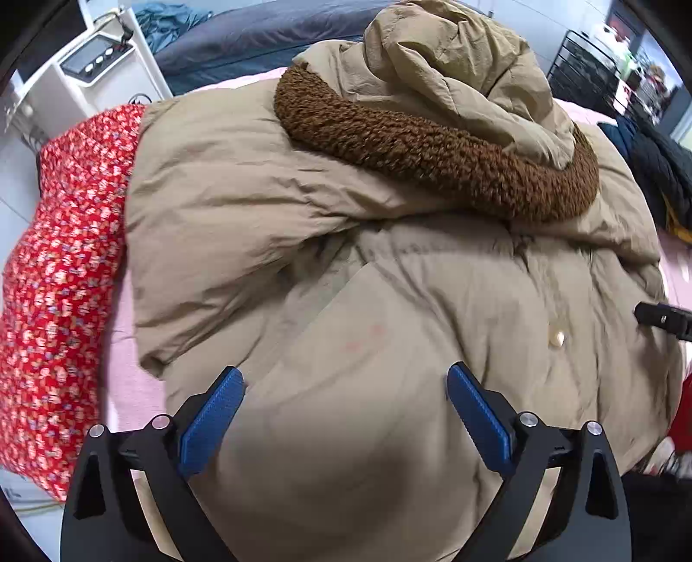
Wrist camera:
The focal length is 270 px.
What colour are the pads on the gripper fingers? Blue
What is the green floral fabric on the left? The floral fabric is red, not green.
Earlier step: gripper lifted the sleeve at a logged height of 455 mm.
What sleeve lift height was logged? 455 mm
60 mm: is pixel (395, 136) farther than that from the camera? yes
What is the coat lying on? The coat is lying on a pink surface.
